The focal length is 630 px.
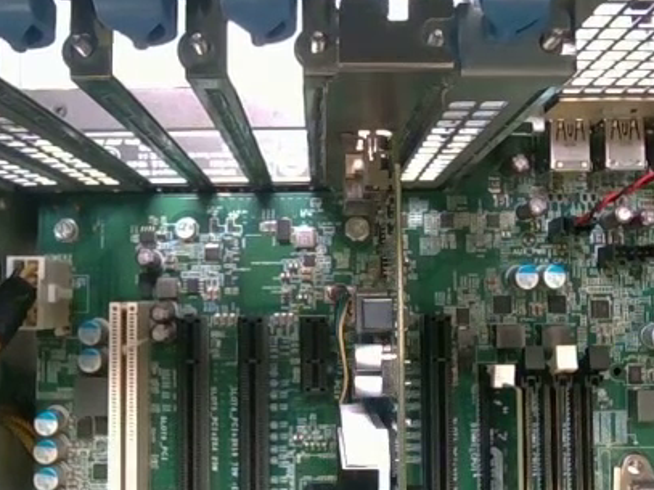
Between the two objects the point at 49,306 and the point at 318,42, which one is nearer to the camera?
the point at 318,42

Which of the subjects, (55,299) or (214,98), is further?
(55,299)

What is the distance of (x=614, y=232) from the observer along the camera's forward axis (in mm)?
216

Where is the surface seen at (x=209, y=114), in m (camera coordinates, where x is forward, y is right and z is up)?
(0.132, -0.024, 0.027)

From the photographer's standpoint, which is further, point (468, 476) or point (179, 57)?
point (468, 476)

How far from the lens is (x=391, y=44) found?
0.358 feet

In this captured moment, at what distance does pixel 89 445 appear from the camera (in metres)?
0.208

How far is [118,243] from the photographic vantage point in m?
0.217

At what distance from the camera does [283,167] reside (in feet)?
0.647

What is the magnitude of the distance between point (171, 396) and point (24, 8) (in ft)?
0.469

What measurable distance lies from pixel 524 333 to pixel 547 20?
128 mm

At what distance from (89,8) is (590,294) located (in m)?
0.179

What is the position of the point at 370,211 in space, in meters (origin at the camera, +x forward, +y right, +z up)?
(0.216, 0.015, 0.011)

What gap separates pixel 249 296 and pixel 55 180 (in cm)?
7.2

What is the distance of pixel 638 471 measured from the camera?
0.210 meters

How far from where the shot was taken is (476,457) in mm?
211

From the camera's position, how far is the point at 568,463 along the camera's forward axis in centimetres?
21.0

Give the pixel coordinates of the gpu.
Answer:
(368,408)
